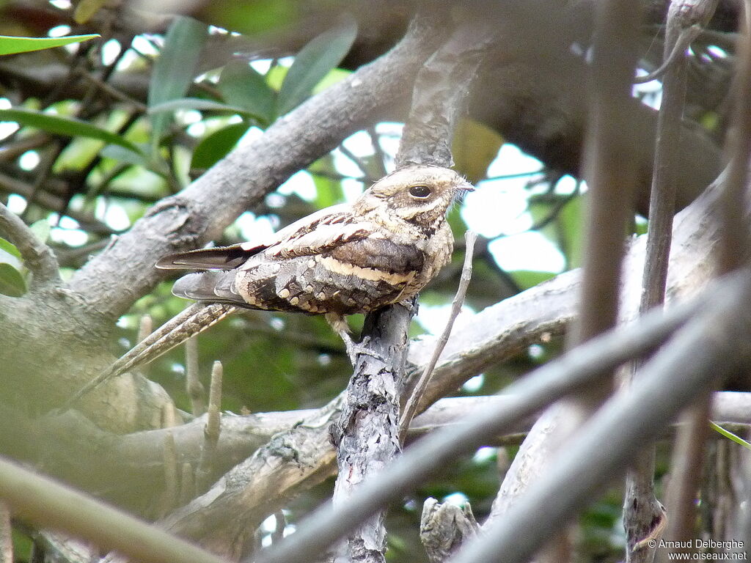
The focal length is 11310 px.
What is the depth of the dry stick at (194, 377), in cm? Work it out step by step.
Endpoints: (188, 340), (199, 416)
Physical span: about 4.5 cm
Span in the image = sqrt((199 - 188)^2 + (416 - 340)^2) = 77 px
Distance = focal length * physical span / span in the image = 11310 * 4.5 / 77 = 661.0 cm
